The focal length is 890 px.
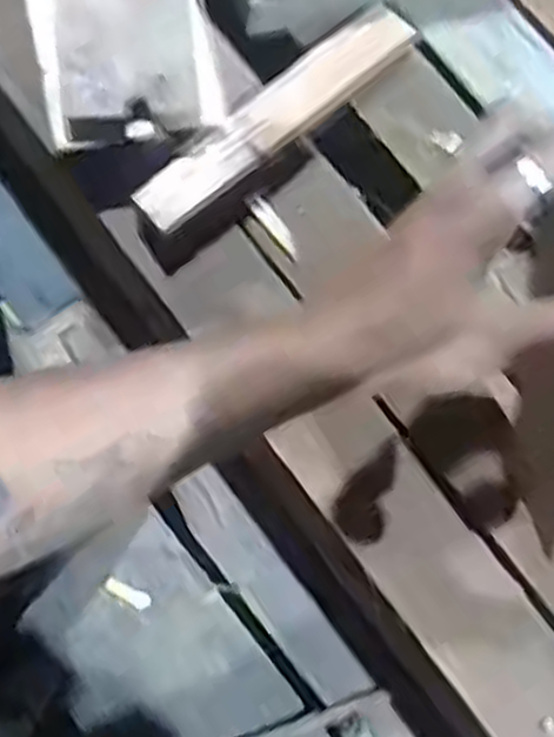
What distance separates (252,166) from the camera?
549 millimetres

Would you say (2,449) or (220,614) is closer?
(2,449)

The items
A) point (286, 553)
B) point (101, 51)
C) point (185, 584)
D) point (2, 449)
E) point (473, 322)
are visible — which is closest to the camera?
point (2, 449)

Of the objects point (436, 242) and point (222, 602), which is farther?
point (222, 602)

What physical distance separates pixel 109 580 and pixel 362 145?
0.360 metres

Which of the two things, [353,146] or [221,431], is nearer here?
[221,431]

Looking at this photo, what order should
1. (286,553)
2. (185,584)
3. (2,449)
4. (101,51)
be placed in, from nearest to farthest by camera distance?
(2,449), (101,51), (286,553), (185,584)

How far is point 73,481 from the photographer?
1.113 ft

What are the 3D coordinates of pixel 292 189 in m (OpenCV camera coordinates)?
(0.010, -0.120, 0.590)

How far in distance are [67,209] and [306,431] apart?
24.9 centimetres

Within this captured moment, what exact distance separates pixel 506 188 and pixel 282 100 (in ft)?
0.771

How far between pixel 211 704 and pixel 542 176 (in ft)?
1.517

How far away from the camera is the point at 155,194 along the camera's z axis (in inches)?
21.13

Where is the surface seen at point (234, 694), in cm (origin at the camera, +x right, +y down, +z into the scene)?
(-3.2, 23.6, 66.4)

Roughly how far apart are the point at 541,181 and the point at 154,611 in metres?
0.439

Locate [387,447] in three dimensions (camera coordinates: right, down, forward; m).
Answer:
(0.068, 0.048, 0.565)

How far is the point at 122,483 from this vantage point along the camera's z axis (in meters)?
0.351

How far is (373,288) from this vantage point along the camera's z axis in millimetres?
379

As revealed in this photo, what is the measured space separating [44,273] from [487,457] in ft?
1.138

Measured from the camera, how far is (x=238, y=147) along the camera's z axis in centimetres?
55.1

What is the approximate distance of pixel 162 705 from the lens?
0.659 m

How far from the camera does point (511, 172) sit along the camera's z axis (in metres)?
0.369

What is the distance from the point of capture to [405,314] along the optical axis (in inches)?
14.63
